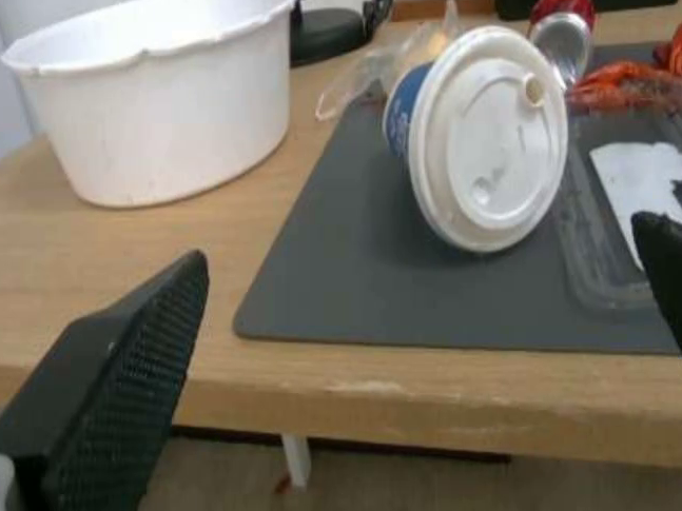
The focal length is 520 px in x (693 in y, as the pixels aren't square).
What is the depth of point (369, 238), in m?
0.32
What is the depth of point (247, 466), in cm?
120.9
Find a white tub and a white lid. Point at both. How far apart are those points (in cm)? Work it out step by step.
White tub: at (158, 95), depth ≈ 35.2 cm
White lid: at (488, 129), depth ≈ 26.0 cm
Difference in the image plane ≈ 20.7 cm
Depth difference = 35.2 − 26.0 = 9.2 cm
Total distance = √(difference in the image plane² + depth difference²) = √(20.7² + 9.2²) = 22.7 cm
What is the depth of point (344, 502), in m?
1.10
